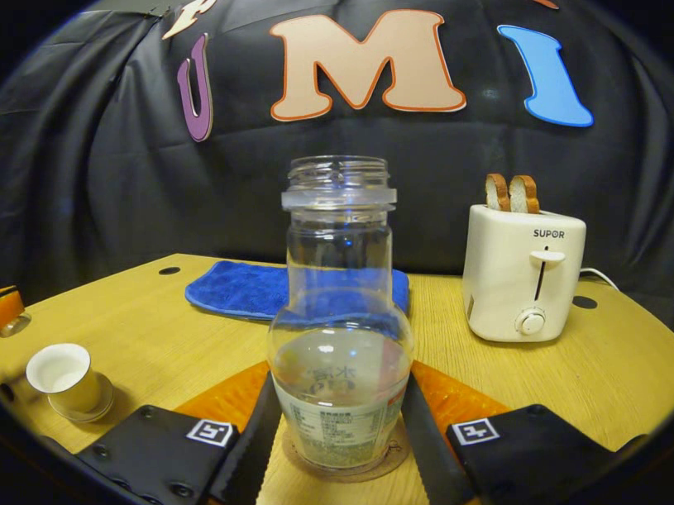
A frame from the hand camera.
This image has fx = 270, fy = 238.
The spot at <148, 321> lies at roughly 332 mm from the camera.
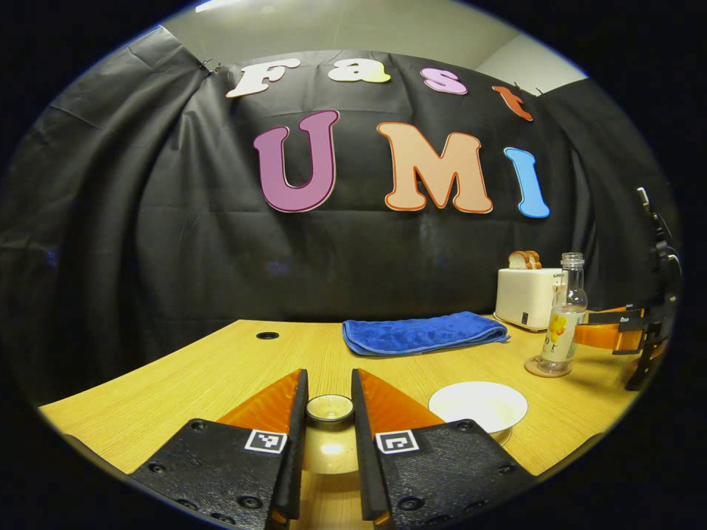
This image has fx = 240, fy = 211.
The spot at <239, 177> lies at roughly 583 mm from the camera.
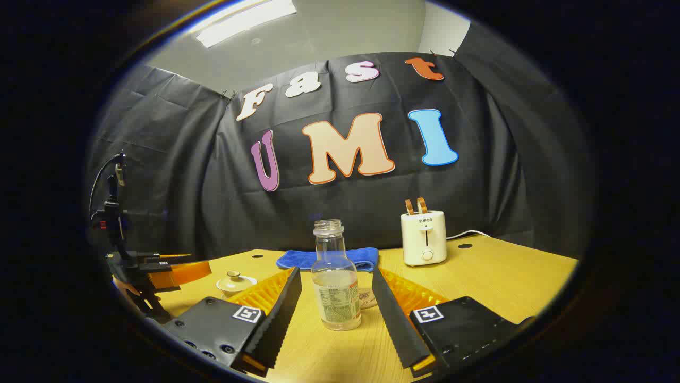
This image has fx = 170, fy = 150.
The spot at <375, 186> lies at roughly 703 mm from the camera.
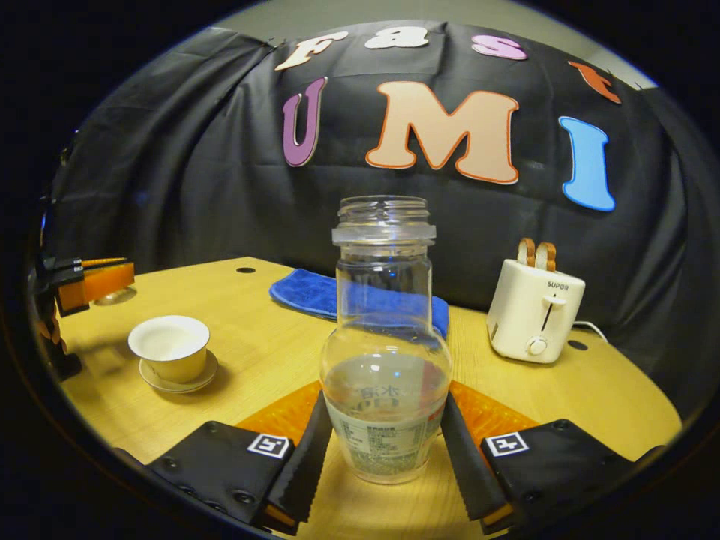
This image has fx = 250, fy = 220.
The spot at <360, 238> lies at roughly 89 mm from the camera.
